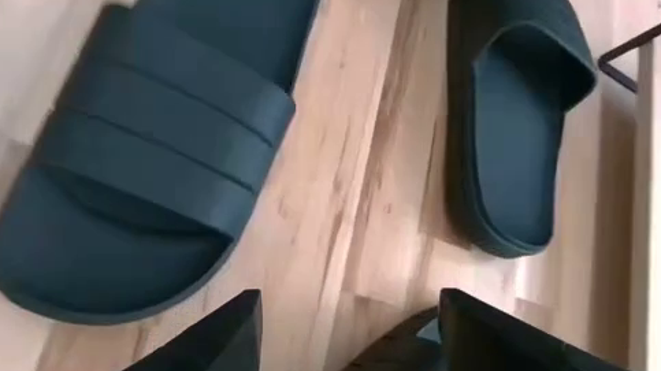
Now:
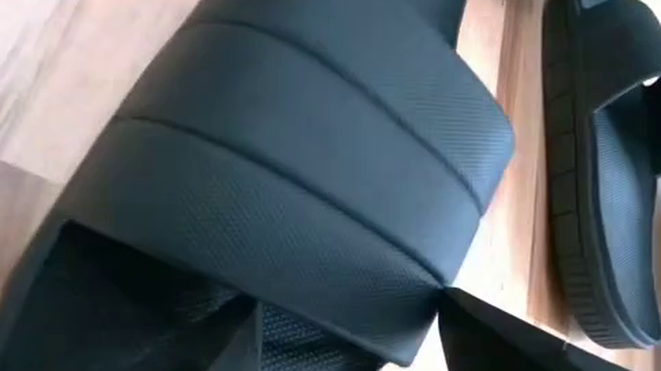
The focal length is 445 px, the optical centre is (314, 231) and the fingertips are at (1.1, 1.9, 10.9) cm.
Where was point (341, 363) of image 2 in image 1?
[204, 242]
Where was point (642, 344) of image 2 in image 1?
[526, 251]
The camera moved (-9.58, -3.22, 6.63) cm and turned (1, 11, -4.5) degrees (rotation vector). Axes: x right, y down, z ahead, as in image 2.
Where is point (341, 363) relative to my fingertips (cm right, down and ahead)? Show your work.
Match in image 1: (204, 242)
Lens distortion: small
With the camera's turn undone = (204, 242) rotated by (-1, -11, 4.5) degrees = (107, 238)
Parallax in x = 107 − 341 = -234 px
Pixels from centre = 107 − 314 = -207 px
Depth = (focal length × move right − pixels from centre × move ahead) ÷ parallax = (445 × (-9.58) − (-207) × 6.63) ÷ (-234) = (-4263.1 − (-1372.41)) ÷ (-234) = -2890.69 ÷ (-234) = 12.4 cm
Right of the camera = (x − centre x) × depth ÷ focal length = (341 − 314) × 12.4 ÷ 445 = 0.8 cm
Down from the camera = (y − centre y) × depth ÷ focal length = (363 − 231) × 12.4 ÷ 445 = 3.7 cm
Offset = (right, down, depth) − fingertips = (0.8, 3.7, 12.4) − (1.1, 1.9, 10.9) = (-0.3, 1.8, 1.5) cm
Would closing now pinch that exact spot? no
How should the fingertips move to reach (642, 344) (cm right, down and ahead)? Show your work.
Match in image 1: (526, 251)
Lens distortion: small
With the camera's turn undone = (526, 251) rotated by (-1, -11, 4.5) degrees = (427, 269)
Parallax in x = 427 − 642 = -215 px
Pixels from centre = 427 − 314 = 113 px
Depth = (focal length × move right − pixels from centre × move ahead) ÷ parallax = (445 × (-9.58) − 113 × 6.63) ÷ (-215) = (-4263.1 − 749.19) ÷ (-215) = -5012.29 ÷ (-215) = 23.3 cm
Right of the camera ≈ 17.4 cm
Down from the camera ≈ 6.0 cm
Offset = (right, down, depth) − fingertips = (17.4, 6.0, 23.3) − (1.1, 1.9, 10.9) = (16.3, 4.1, 12.4) cm
Would closing now pinch that exact spot? no
